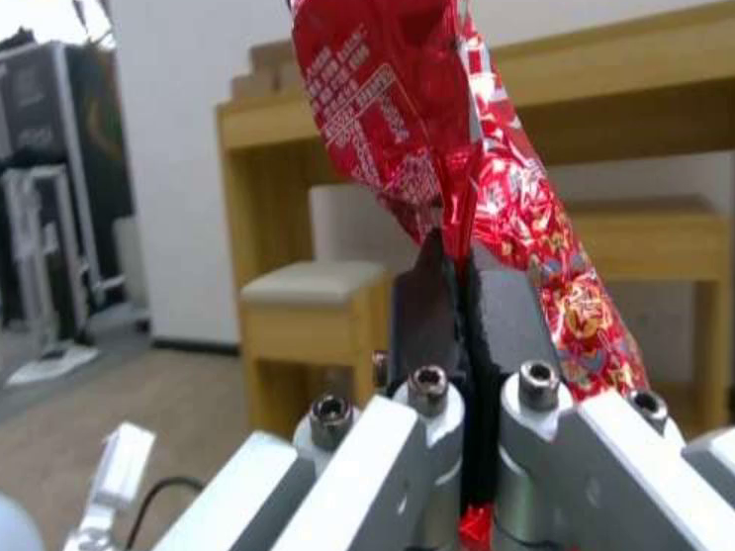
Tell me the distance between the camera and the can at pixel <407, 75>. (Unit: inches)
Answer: 5.1 inches
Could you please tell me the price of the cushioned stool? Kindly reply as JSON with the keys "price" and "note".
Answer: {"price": null, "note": "The price can't be told from the photo."}
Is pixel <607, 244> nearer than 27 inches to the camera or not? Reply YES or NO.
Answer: NO
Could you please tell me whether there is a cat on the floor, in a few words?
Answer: No, there's no cat visible.
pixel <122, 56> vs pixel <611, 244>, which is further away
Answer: pixel <122, 56>
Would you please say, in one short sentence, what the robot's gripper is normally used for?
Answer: It is normally used for grasping and holding objects.
